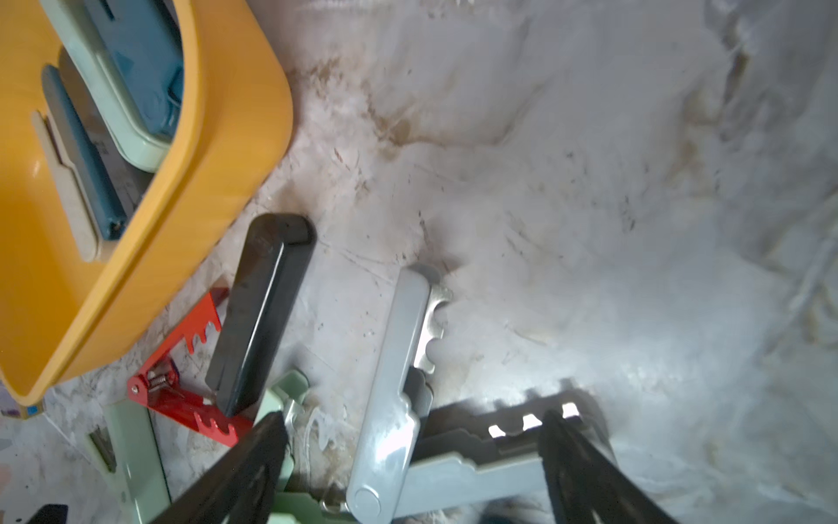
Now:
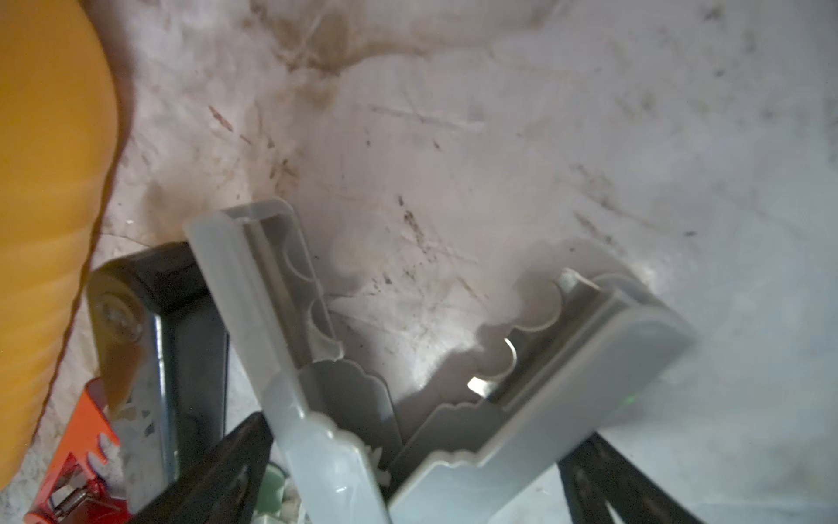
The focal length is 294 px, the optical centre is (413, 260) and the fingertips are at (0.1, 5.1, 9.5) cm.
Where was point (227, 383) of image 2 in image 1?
[292, 308]
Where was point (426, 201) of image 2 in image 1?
[432, 216]
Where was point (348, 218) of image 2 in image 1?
[390, 217]
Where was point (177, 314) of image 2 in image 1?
[290, 247]
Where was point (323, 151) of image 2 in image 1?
[385, 181]
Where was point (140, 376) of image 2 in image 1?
[256, 271]
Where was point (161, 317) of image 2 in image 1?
[284, 245]
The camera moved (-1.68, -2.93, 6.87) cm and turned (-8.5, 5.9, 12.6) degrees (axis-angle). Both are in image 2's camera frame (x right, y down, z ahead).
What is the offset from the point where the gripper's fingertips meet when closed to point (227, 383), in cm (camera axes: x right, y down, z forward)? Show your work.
Match in image 1: (292, 308)
Lens distortion: small
Corrected for the turn = (292, 308) rotated by (8.5, -5.9, -12.6) degrees = (267, 295)
Parallax in y = 295 - 383 = -88 px
Pixels from centre = 295 - 260 = 35 px
Depth = (focal length * move down - pixels from centre * move ahead) / parallax = (294 * (-2.93) - 35 * 6.87) / (-88) = (-861.42 - 240.45) / (-88) = -1101.87 / (-88) = 12.5 cm
Right of the camera: about -7.9 cm
Down from the camera: about 4.9 cm
From the fingertips = (right, down, depth) - fingertips = (-7.9, 4.9, 12.5) - (0.1, 5.1, 9.5) = (-8.0, -0.2, 3.0) cm
Between the fingers? no
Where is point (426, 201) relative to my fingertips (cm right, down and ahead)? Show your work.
Match in image 1: (432, 216)
Lens distortion: small
Corrected for the turn = (432, 216) rotated by (8.5, -5.9, -12.6) degrees = (387, 170)
Parallax in x = 387 - 426 = -39 px
Pixels from centre = 387 - 413 = -26 px
Depth = (focal length * move right - pixels from centre * move ahead) / parallax = (294 * (-1.68) - (-26) * 6.87) / (-39) = (-493.92 - (-178.62)) / (-39) = -315.3 / (-39) = 8.1 cm
Right of the camera = (x - centre x) * depth / focal length = (426 - 413) * 8.1 / 294 = 0.4 cm
Down from the camera = (y - centre y) * depth / focal length = (201 - 260) * 8.1 / 294 = -1.6 cm
From the fingertips = (right, down, depth) - fingertips = (0.4, -1.6, 8.1) - (0.1, 5.1, 9.5) = (0.3, -6.7, -1.4) cm
Between the fingers? no
